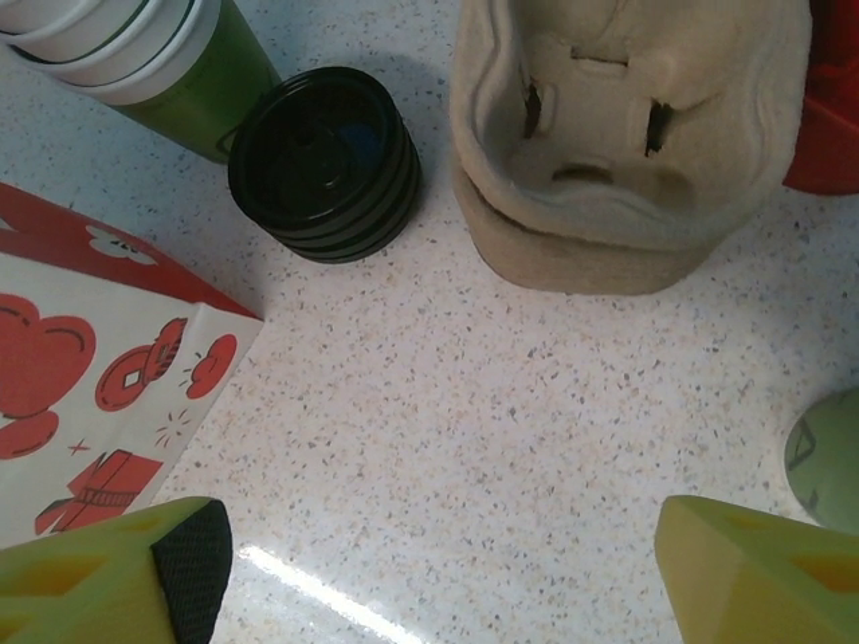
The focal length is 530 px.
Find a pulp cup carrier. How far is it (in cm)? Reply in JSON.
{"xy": [631, 148], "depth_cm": 19.9}
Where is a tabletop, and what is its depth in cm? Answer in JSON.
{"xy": [537, 403], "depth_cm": 26.6}
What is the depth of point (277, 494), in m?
0.287
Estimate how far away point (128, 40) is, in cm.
19.6
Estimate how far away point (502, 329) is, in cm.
27.5
